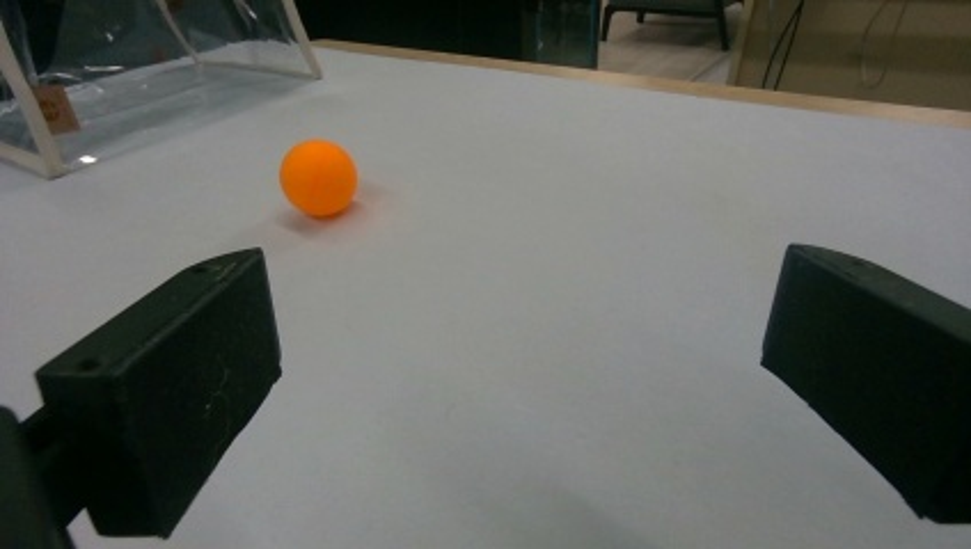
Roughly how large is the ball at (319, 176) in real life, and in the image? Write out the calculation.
True size ≈ 4.0 cm
Edges: (319, 140), (319, 218)
Apparent size = 218 - 140 = 78 px
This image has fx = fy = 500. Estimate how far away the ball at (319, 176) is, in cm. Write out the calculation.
Depth = focal length × true size / apparent size = 500 × 4.0 / 78 = 25.6 cm
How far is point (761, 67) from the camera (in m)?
1.259
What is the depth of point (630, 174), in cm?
28.3
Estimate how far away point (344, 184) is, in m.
0.259
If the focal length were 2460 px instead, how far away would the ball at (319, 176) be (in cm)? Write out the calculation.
Depth = focal length × true size / apparent size = 2460 × 4.0 / 78 = 126.2 cm
